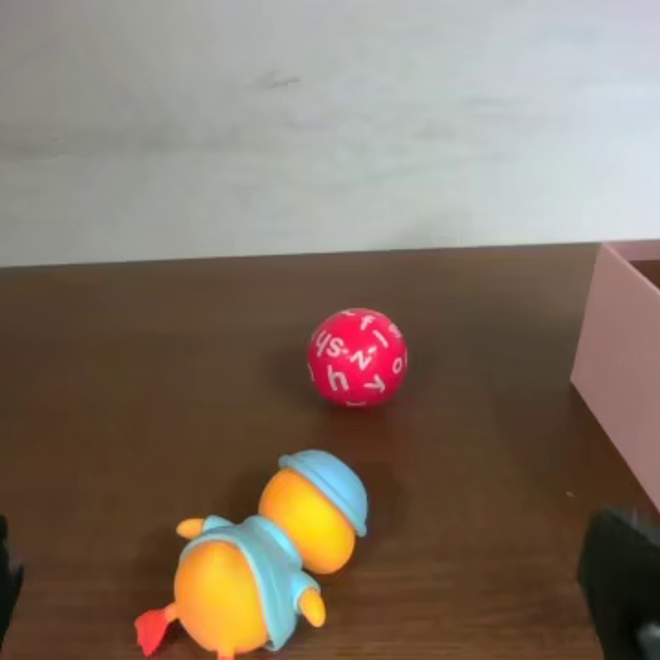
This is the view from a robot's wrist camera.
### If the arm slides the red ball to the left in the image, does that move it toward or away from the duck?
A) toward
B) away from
A) toward

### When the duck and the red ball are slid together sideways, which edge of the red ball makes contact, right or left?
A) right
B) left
B) left

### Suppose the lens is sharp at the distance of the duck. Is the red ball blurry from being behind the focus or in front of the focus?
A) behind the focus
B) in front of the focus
A) behind the focus

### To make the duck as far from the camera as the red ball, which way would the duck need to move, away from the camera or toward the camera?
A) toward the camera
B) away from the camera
B) away from the camera

